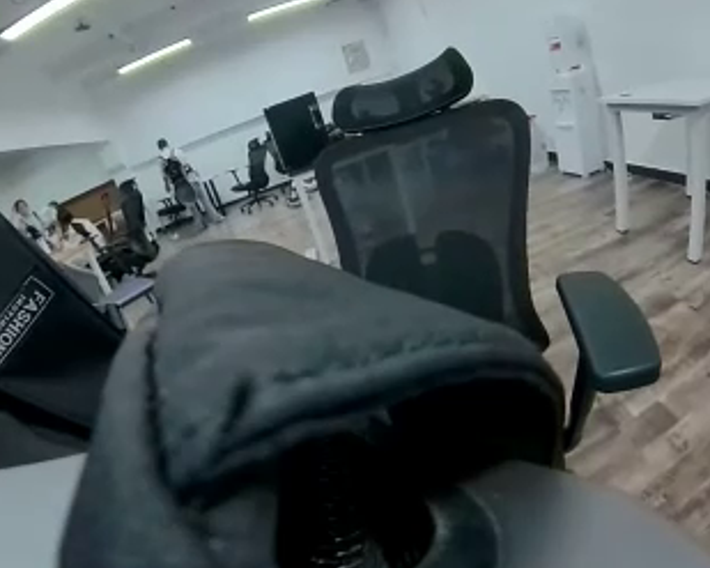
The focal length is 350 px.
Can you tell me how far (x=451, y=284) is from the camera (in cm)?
80.9

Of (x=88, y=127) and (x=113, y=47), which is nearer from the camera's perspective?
(x=113, y=47)

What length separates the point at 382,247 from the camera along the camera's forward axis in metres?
0.861

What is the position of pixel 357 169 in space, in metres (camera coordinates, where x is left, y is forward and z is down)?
(-0.011, 0.870, -0.295)

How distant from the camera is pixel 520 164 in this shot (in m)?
0.710

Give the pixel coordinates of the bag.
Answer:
[295,398]

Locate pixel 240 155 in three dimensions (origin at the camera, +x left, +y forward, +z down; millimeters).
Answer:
(1929, 5416, -2182)

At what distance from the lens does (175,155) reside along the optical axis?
482.1cm

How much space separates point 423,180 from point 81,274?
2.052 metres

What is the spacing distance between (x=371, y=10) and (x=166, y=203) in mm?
5035

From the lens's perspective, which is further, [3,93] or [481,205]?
[3,93]

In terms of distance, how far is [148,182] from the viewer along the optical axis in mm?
5180

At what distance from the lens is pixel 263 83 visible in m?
5.057

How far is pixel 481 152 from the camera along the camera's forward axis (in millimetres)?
745

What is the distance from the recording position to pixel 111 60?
3.976 m

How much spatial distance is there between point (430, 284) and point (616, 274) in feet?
4.559

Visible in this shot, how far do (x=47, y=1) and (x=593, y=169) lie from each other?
496.2 cm

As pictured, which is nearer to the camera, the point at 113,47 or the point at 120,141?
the point at 113,47
